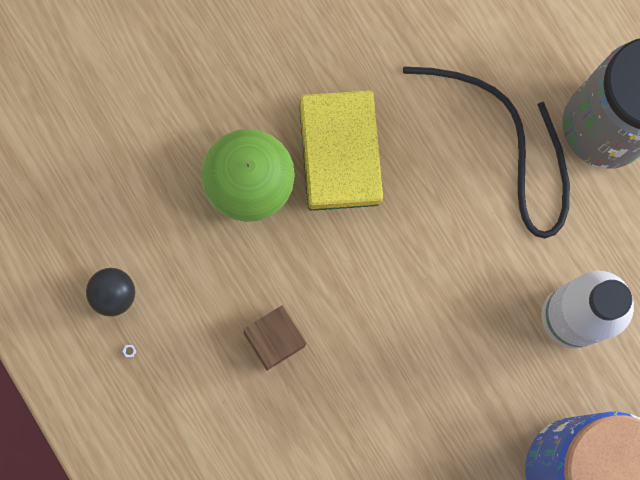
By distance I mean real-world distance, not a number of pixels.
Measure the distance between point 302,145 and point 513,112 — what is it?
184 mm

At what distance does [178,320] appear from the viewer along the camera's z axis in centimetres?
109.6

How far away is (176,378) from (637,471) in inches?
14.77

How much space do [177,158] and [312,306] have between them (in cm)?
17.0

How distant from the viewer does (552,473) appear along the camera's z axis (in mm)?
994

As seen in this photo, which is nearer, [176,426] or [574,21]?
[176,426]

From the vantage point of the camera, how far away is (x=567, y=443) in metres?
0.981

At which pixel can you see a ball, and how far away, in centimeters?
(110, 292), 105.7 centimeters

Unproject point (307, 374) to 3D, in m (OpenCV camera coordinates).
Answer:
(-0.010, 0.111, 1.095)

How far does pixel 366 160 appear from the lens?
3.614 feet

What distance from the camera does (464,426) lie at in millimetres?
1096

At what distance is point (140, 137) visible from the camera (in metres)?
1.120

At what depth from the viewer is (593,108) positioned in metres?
1.047

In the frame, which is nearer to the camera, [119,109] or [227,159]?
[227,159]

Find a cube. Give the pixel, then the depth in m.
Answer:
[274,337], 1.062 m

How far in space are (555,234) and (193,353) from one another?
32.2 cm

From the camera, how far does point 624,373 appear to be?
1.112 meters

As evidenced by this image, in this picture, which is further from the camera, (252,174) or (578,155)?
(578,155)

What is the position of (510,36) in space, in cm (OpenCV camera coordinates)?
(16.7, -17.8, 115.6)
